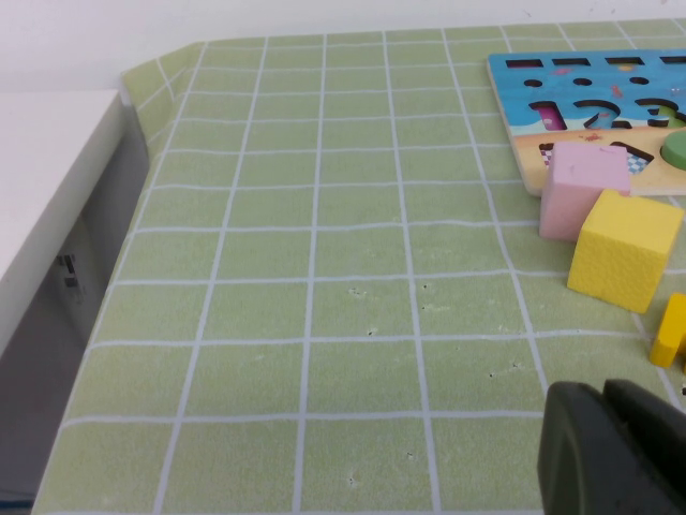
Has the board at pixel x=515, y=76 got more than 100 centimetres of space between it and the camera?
no
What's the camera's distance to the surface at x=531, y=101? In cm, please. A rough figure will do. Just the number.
45
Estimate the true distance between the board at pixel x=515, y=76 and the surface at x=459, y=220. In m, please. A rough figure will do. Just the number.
0.18
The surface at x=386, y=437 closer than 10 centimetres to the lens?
no
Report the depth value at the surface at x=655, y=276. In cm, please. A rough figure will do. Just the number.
28
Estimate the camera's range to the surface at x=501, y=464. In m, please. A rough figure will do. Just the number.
0.23
